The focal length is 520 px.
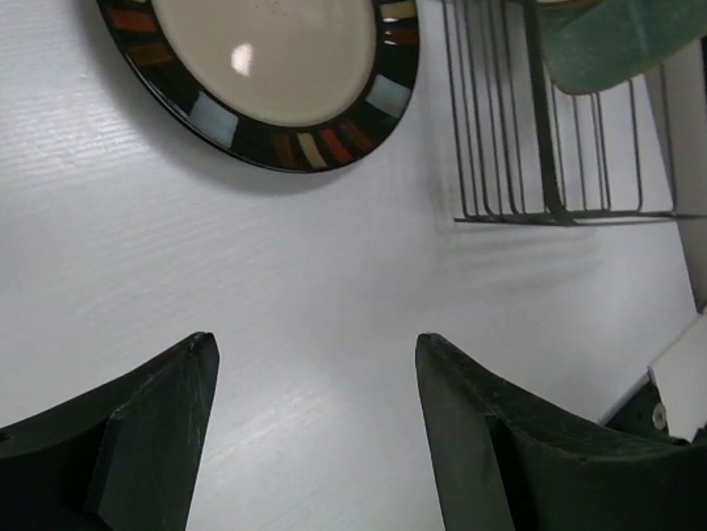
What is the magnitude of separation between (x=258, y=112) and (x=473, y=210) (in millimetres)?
203

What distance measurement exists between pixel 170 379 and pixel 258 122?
0.23 meters

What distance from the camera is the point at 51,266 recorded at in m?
0.25

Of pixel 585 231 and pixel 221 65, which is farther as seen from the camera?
pixel 585 231

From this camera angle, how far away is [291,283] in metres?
0.33

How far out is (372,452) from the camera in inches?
14.16

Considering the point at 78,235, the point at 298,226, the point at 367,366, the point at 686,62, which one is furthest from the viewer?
the point at 686,62

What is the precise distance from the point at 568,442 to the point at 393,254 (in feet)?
1.03

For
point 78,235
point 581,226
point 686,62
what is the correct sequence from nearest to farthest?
point 78,235, point 581,226, point 686,62

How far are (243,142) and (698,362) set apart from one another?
24.66 inches

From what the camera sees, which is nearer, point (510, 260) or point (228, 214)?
point (228, 214)

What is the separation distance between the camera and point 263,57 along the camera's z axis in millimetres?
322

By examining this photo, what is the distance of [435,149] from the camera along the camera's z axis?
1.355 ft

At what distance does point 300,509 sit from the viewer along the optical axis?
0.33 m

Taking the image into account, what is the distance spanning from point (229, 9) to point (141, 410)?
0.29m

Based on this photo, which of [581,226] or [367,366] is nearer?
[367,366]

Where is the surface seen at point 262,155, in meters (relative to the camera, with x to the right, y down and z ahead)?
(-0.054, -0.064, 0.302)

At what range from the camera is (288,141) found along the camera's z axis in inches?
12.50

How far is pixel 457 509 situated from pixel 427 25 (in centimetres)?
39.6

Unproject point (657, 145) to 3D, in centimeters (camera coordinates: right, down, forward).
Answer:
(36.7, -14.5, 63.4)

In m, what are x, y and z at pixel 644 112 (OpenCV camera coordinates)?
(0.342, -0.179, 0.619)

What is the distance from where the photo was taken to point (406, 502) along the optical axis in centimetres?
37.5

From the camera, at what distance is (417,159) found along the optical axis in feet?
1.32
